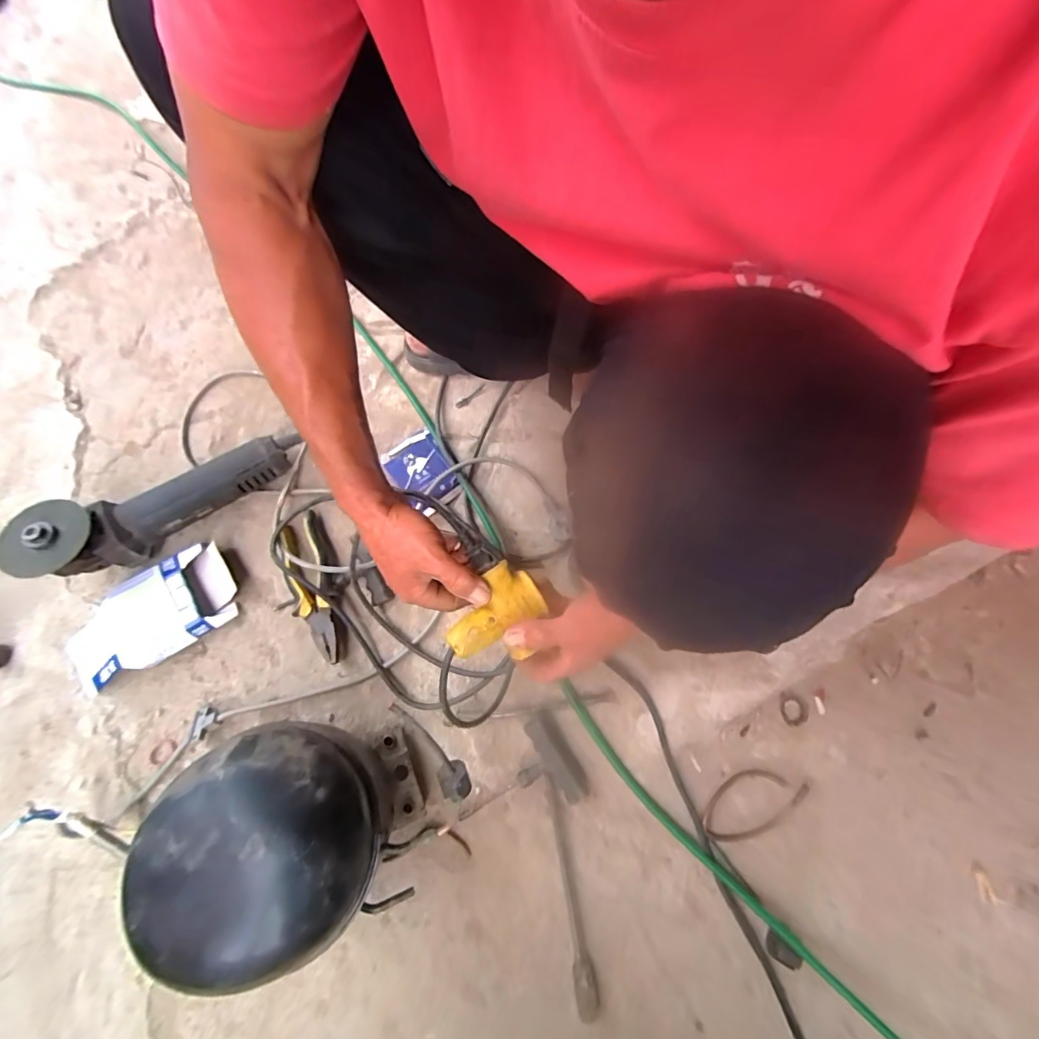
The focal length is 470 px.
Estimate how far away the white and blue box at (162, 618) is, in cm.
56.4
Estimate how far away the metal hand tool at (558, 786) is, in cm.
49.0
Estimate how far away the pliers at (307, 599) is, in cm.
57.7
